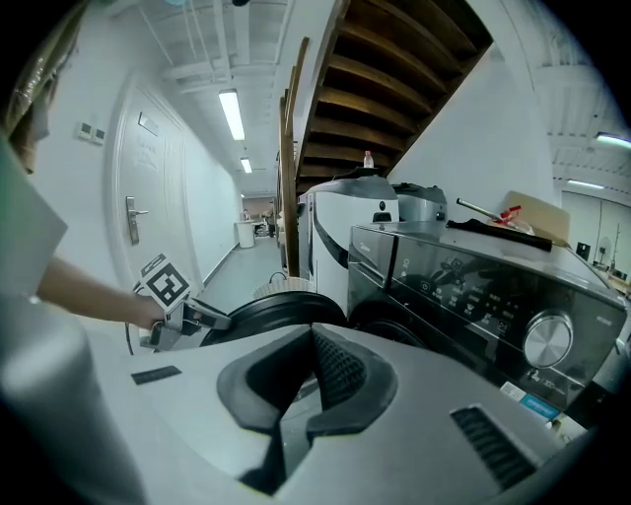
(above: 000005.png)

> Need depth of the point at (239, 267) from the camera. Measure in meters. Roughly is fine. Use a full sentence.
The z-distance from the camera to the point at (239, 267) is 2.4 metres.
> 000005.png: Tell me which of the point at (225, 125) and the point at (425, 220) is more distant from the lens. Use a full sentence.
Checking the point at (225, 125) against the point at (425, 220), the farther from the camera turns out to be the point at (225, 125).
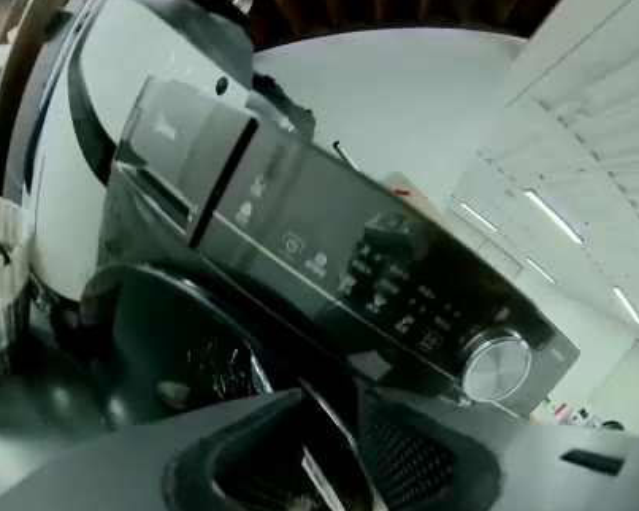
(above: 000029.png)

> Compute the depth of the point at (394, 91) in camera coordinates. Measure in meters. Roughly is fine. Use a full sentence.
The distance between the lens and the point at (394, 91) is 1.4 metres.
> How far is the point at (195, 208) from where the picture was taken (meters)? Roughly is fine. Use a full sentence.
From the look of it, the point at (195, 208) is 0.2 metres from the camera.
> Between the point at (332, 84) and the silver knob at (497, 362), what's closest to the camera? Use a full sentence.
Looking at the point at (332, 84) and the silver knob at (497, 362), the camera sits closer to the silver knob at (497, 362).
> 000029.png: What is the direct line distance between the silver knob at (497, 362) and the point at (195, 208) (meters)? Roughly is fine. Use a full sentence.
Between the silver knob at (497, 362) and the point at (195, 208), the distance is 0.3 metres.
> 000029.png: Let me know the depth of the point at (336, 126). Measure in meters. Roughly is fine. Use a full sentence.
Relative to the camera, the point at (336, 126) sits at a depth of 1.5 metres.
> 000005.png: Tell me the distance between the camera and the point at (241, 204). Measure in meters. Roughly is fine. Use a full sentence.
The point at (241, 204) lies at roughly 3.8 metres from the camera.
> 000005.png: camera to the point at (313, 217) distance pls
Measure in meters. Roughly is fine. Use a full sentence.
The point at (313, 217) has a depth from the camera of 0.9 metres.
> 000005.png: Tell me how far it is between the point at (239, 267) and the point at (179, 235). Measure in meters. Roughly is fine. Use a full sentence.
The actual distance between the point at (239, 267) and the point at (179, 235) is close to 1.2 metres.
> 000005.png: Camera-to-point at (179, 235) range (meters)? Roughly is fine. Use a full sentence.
The range from the camera to the point at (179, 235) is 1.3 metres.
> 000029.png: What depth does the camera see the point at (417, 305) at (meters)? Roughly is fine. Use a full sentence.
Measured from the camera, the point at (417, 305) is 0.2 metres away.
